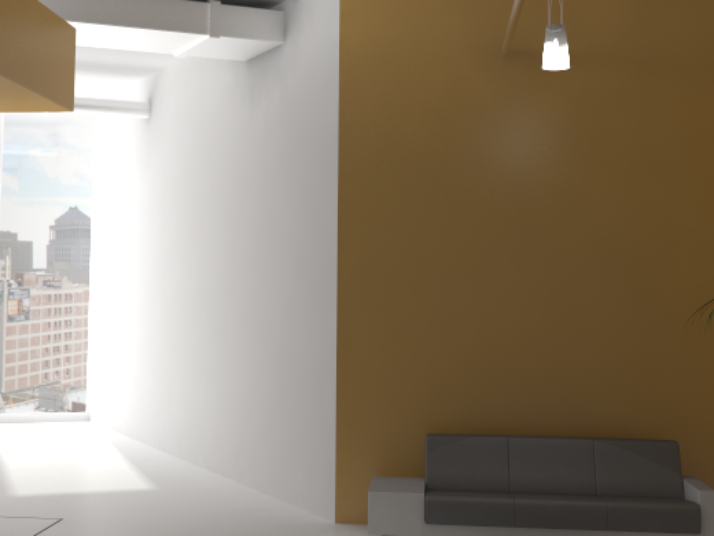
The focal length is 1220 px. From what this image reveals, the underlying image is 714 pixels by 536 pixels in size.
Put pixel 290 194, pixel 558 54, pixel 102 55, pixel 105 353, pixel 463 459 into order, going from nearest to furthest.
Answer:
1. pixel 558 54
2. pixel 463 459
3. pixel 290 194
4. pixel 102 55
5. pixel 105 353

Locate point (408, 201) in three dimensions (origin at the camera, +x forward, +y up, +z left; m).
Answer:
(9.92, 0.54, -0.42)

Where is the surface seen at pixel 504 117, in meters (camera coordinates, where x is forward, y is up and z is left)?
(9.89, 1.22, -1.19)

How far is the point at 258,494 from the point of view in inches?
442

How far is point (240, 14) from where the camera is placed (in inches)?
427

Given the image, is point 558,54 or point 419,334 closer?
point 558,54

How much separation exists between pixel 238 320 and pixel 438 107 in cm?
328

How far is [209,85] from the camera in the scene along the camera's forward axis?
42.2 ft

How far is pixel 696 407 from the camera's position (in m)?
9.74

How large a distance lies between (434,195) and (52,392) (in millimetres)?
8833

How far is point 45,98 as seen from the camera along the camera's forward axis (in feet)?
30.0

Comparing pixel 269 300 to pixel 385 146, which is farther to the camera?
pixel 269 300

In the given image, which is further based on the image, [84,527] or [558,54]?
[84,527]

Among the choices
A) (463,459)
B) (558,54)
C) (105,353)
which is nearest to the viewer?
(558,54)

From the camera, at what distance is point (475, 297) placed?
987 centimetres

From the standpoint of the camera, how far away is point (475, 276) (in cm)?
988

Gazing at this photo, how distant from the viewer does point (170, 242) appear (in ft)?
45.8

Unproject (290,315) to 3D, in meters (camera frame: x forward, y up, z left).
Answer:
(10.79, -0.41, 0.59)

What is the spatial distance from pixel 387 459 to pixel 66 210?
867 centimetres

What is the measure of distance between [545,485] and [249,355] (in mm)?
3469

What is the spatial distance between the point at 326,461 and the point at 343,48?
133 inches

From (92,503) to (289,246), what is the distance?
110 inches

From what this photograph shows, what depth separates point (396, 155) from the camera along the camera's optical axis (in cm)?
994
